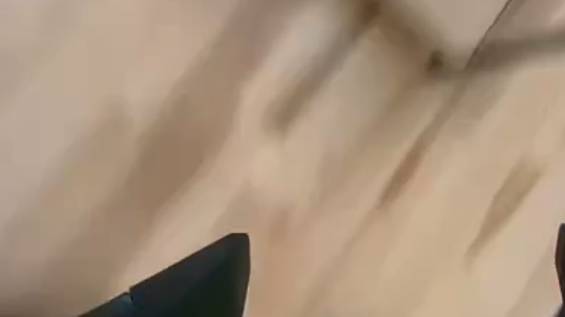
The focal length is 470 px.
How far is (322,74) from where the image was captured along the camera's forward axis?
0.355m

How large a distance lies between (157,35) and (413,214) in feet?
0.767

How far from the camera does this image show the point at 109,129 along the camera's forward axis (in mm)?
317

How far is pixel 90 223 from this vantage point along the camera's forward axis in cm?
31.5

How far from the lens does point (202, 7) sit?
0.332m

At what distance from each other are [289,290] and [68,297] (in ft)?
0.471

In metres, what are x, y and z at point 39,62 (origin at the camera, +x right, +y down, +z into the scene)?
(-0.146, -0.058, 0.308)

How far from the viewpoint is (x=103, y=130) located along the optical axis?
0.317 m

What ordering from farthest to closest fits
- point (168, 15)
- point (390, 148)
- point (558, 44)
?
1. point (558, 44)
2. point (390, 148)
3. point (168, 15)

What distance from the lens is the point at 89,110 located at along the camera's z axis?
31.5cm

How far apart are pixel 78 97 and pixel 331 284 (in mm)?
216

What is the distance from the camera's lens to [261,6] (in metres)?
0.342

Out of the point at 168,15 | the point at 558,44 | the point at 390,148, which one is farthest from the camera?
the point at 558,44

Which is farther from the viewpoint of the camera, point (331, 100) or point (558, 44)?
point (558, 44)

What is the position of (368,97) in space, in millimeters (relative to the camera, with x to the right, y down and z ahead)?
(68, -48, 365)

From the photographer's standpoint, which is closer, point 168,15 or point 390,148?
point 168,15

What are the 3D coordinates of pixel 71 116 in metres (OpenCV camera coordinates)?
(-0.130, -0.026, 0.312)

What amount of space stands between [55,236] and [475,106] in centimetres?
33.1

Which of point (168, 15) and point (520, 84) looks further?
point (520, 84)

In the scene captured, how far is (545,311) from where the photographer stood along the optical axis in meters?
0.413

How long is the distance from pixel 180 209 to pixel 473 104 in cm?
25.4

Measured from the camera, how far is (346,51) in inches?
14.16

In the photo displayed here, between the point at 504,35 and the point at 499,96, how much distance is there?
2.06 inches
